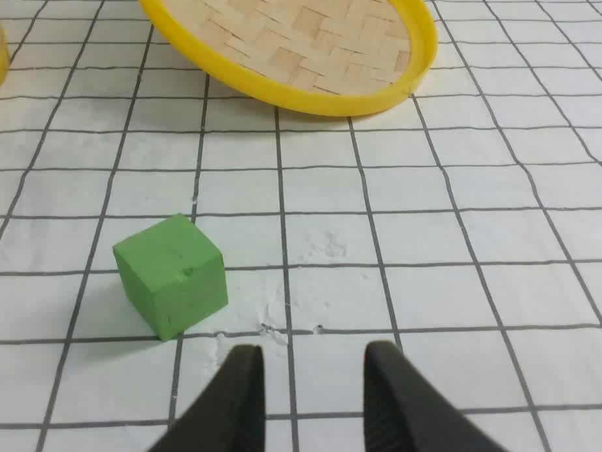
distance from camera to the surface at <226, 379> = 3.9 inches
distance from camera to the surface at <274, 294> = 10.9 inches
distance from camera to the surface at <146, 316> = 10.1 inches
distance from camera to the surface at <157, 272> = 9.4 inches
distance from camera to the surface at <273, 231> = 12.1 inches
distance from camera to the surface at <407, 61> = 17.0 inches
